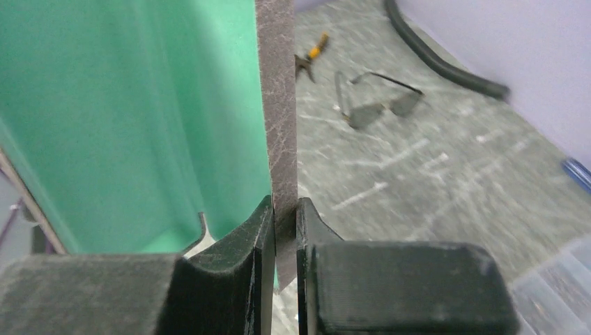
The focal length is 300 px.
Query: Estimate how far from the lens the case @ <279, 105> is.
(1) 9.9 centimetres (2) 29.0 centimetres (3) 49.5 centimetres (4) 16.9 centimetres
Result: (1) 9.9 centimetres
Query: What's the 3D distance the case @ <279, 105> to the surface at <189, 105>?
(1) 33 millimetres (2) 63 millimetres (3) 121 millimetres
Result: (2) 63 millimetres
